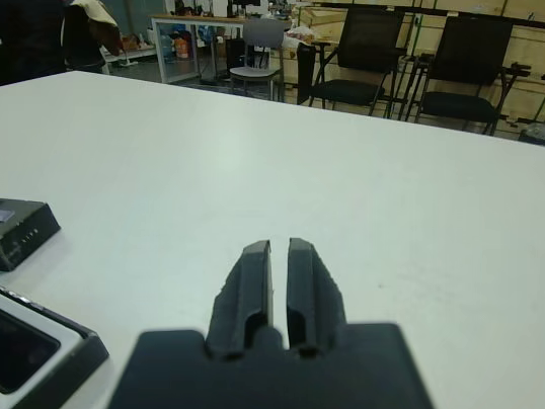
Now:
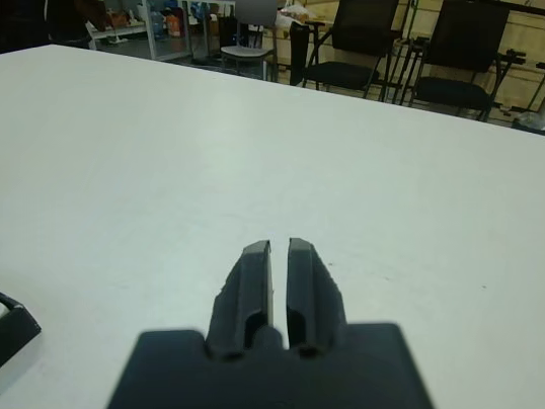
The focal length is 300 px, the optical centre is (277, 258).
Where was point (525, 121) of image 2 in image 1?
[532, 132]
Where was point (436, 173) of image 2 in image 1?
[467, 191]
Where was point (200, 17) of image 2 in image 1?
[207, 40]
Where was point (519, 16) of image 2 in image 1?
[522, 31]
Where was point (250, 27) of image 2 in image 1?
[256, 48]
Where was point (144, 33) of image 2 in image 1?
[153, 56]
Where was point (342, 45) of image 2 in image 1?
[348, 63]
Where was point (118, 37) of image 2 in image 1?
[128, 60]
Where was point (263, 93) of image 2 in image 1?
[286, 115]
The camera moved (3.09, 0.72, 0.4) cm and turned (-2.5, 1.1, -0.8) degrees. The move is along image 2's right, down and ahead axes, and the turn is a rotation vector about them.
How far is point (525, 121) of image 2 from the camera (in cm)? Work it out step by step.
Same point in image 1: (532, 132)
Lens distortion: small
With the camera's turn undone = (532, 132) rotated by (2.5, -1.1, 0.8) degrees = (529, 122)
Disparity in x = 529 - 525 = 4 px, too small to triangulate
Estimated depth ≈ 200.0 cm
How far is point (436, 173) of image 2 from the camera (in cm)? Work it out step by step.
Same point in image 1: (467, 191)
Lens distortion: small
With the camera's turn undone = (467, 191) rotated by (2.5, -1.1, 0.8) degrees = (462, 181)
Disparity in x = 462 - 436 = 26 px
Pixels from centre = 462 - 277 = 185 px
Depth = (focal length · move right - pixels from centre · move ahead) / disparity = (300 · 3.09 - 185 · 0.4) / 26 = (927 - 74) / 26 = 853 / 26 = 32.8 cm
